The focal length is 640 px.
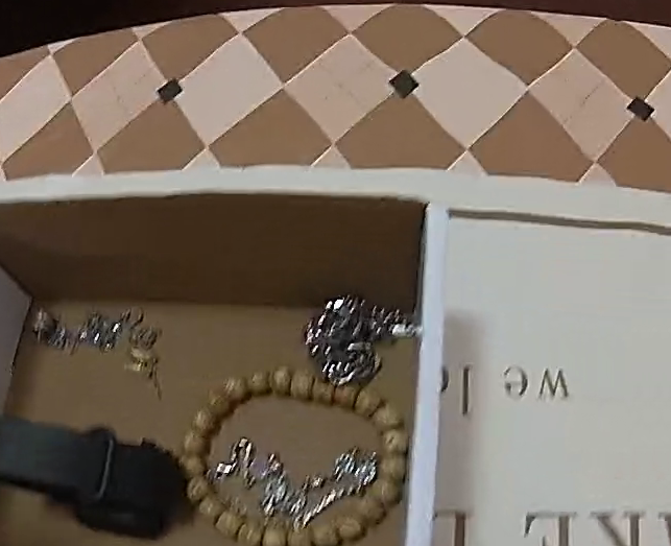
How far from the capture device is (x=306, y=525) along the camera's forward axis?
20.9 cm

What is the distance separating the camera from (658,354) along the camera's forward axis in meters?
0.23

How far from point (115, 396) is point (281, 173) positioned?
12.0 centimetres

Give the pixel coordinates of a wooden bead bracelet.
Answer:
(201, 448)

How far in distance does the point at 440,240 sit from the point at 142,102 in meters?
0.21

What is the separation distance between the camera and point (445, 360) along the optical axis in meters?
0.24

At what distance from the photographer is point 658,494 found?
204 mm

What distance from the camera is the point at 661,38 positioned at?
0.32 meters

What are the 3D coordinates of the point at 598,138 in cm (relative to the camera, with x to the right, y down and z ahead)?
(12.4, -6.8, 28.7)

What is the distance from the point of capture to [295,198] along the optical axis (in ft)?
0.65

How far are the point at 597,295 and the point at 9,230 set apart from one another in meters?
0.23

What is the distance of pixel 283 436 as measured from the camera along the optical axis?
0.745ft

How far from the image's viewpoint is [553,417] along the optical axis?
0.22m

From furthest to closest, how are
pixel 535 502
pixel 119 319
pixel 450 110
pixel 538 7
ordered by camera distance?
pixel 538 7 → pixel 450 110 → pixel 119 319 → pixel 535 502

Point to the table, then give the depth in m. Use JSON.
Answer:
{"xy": [340, 67], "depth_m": 0.319}

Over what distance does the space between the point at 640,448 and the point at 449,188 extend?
13.4 centimetres

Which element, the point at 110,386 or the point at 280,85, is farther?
the point at 280,85

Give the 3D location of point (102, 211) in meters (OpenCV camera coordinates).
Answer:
(-0.079, -0.023, 0.209)

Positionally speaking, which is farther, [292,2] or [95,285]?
[292,2]
